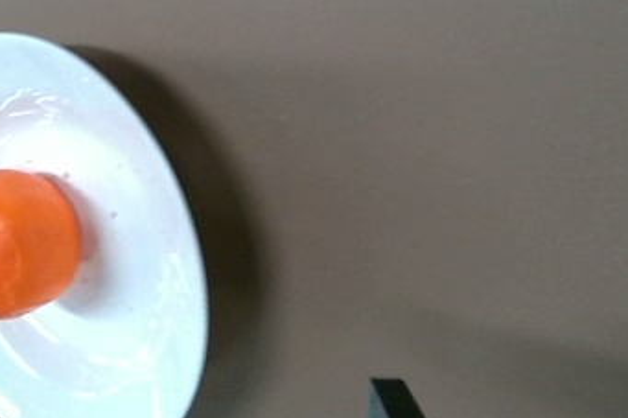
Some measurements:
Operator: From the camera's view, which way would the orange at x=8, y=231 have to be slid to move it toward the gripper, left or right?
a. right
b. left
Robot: a
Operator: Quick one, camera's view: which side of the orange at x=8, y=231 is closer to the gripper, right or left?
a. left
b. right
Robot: b
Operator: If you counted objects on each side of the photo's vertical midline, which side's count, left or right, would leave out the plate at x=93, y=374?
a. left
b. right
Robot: b
